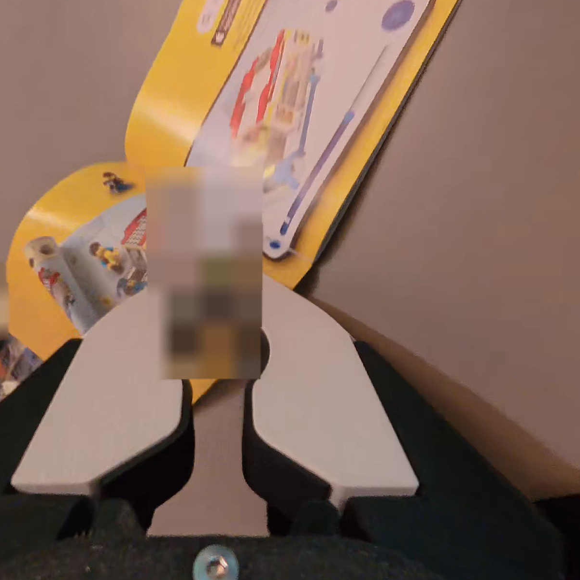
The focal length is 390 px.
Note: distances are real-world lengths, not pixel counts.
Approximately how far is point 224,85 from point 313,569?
16.4 centimetres

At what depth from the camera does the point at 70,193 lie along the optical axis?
14.6 centimetres

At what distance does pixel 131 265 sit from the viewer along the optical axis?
0.141 m

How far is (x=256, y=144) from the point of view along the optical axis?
155mm

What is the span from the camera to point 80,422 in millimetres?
65

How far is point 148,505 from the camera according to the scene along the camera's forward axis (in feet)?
0.221

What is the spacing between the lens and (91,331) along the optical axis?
8.8 cm

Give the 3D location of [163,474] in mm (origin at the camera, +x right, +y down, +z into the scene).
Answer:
(-23, 33, 66)

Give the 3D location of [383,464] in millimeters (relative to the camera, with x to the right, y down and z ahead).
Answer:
(15, 30, 70)

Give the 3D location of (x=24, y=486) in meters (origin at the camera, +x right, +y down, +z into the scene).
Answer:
(-0.043, 0.031, 0.054)

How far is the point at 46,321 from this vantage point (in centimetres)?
14.4

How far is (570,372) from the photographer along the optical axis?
13.1cm

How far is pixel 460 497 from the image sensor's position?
0.219 feet
